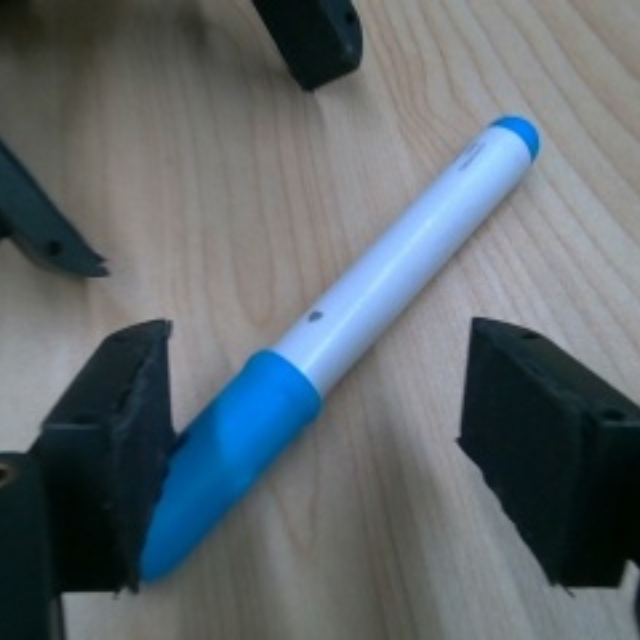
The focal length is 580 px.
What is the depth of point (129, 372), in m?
0.076
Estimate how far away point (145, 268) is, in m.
0.137
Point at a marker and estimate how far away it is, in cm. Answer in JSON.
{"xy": [246, 425], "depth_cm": 10.4}
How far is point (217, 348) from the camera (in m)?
0.128
